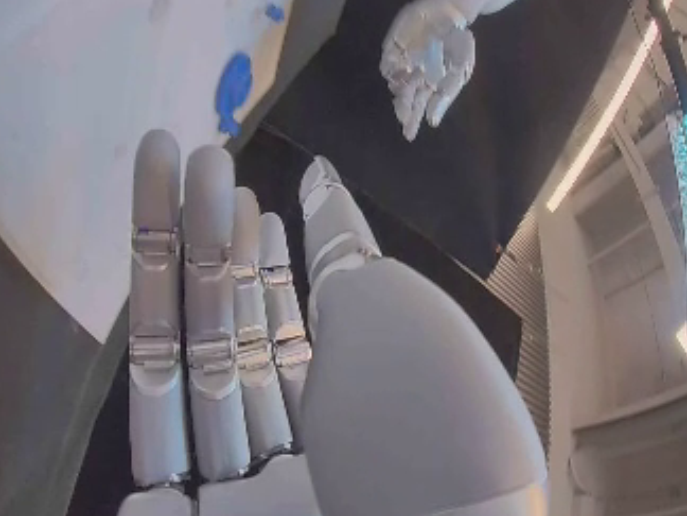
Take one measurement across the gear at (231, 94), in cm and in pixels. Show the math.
True size ≈ 7.6 cm
Opposite edges: (221, 130), (244, 53)
Size in the image = √((244 - 221)² + (130 - 53)²) = 80 px
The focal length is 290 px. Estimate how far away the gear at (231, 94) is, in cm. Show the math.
Depth = focal length × true size / size in the image = 290 × 7.6 / 80 = 27.6 cm
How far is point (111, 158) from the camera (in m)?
0.147
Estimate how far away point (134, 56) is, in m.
0.126
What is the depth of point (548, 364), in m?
1.535
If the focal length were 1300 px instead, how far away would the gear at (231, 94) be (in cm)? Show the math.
Depth = focal length × true size / size in the image = 1300 × 7.6 / 80 = 123.5 cm
